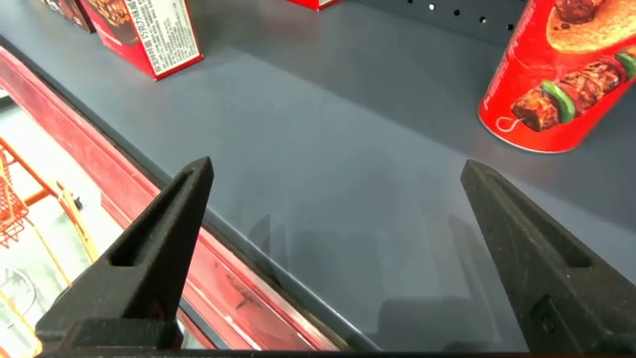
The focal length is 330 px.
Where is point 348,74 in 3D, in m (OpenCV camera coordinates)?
(0.026, -0.089, 0.281)

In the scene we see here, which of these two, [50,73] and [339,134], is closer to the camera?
[339,134]

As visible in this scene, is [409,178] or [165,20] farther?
[165,20]

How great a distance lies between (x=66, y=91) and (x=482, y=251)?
0.35 meters

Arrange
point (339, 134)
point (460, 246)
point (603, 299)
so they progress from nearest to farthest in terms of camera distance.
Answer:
point (603, 299) → point (460, 246) → point (339, 134)

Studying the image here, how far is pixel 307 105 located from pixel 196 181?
0.17 metres

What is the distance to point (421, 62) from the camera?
288 mm

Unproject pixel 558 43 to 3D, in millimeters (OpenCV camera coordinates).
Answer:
(132, -74, 177)

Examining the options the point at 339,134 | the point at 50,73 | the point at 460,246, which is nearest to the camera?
the point at 460,246

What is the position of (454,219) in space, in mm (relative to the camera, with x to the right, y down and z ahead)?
(80, 24, 190)

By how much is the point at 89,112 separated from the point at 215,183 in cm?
14.1

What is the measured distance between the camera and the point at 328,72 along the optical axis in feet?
0.93

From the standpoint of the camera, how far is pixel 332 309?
0.528 ft

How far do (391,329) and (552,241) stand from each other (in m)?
0.09

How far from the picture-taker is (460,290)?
0.542 feet

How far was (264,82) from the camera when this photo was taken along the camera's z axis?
277 mm

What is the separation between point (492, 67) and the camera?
0.917 ft

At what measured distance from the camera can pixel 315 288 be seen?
0.17m

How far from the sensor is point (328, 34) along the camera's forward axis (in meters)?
0.32

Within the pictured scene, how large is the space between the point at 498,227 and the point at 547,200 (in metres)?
0.13

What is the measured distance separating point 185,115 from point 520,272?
0.795 ft

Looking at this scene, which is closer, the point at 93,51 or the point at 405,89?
the point at 405,89

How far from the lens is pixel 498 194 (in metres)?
0.10
